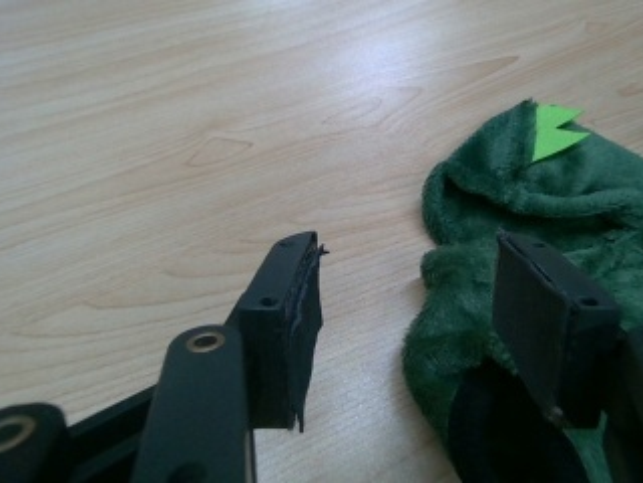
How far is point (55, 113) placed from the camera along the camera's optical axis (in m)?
0.225

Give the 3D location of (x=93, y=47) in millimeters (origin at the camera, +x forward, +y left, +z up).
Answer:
(254, 126, 108)

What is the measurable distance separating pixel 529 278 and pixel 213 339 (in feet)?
0.193

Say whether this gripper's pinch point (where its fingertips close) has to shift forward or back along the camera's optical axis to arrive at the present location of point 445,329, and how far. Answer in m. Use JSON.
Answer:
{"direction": "forward", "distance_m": 0.029}

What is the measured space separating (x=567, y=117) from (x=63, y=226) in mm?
225

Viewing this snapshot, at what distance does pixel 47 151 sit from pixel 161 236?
76mm

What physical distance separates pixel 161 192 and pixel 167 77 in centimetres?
7.9

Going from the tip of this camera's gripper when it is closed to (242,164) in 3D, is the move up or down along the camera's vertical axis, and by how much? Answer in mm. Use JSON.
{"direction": "up", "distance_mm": 44}

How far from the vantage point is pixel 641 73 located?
0.249 m

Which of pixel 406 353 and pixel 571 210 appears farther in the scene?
pixel 571 210

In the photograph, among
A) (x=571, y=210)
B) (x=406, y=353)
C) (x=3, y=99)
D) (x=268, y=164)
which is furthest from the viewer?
(x=3, y=99)

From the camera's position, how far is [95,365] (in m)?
0.158

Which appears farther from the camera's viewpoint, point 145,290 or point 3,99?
point 3,99

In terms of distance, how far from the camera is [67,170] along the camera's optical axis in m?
0.206

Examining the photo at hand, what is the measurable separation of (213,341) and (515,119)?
180mm

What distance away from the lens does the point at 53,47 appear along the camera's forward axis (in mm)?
254

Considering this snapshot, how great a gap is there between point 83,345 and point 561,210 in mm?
189

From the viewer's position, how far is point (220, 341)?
0.071 metres

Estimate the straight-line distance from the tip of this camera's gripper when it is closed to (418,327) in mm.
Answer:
41

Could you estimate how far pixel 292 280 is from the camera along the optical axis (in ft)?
0.274

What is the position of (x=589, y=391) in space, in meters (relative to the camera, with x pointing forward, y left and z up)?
(0.068, -0.045, -0.025)

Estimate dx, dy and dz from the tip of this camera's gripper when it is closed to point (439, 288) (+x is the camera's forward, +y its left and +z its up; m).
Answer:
(0.038, -0.021, -0.009)

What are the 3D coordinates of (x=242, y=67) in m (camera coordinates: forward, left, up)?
(0.246, 0.043, 0.096)

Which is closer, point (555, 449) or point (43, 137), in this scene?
point (555, 449)

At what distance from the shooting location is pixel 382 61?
0.251 metres

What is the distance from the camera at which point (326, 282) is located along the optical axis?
175 mm

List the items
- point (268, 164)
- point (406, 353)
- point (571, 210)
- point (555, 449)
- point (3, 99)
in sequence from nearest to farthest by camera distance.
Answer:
point (555, 449)
point (406, 353)
point (571, 210)
point (268, 164)
point (3, 99)
